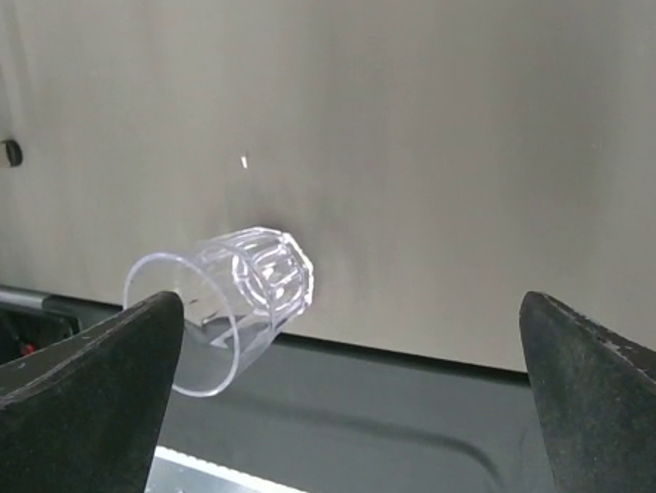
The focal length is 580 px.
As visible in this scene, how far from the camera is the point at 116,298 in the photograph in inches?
19.20

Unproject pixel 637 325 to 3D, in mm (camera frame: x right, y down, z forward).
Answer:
(156, 40, 281)

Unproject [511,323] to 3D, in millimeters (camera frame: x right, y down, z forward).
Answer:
(102, 42, 315)

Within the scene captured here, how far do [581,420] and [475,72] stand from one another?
21.8 centimetres

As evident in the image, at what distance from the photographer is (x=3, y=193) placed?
1.734ft

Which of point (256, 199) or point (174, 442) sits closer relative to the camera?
point (256, 199)

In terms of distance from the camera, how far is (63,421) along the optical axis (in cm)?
9.3

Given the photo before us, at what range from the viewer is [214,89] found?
37.4 centimetres

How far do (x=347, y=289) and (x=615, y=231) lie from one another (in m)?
0.16

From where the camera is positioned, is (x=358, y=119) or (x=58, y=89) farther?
(x=58, y=89)

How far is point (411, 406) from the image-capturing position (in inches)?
14.28

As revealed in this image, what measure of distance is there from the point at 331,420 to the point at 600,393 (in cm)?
31.8

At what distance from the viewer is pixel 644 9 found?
0.788 ft

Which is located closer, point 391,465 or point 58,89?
point 391,465

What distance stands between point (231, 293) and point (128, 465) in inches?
7.70

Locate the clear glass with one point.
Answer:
(230, 296)

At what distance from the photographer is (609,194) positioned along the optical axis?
270 millimetres

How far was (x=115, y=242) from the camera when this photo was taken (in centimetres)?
46.8
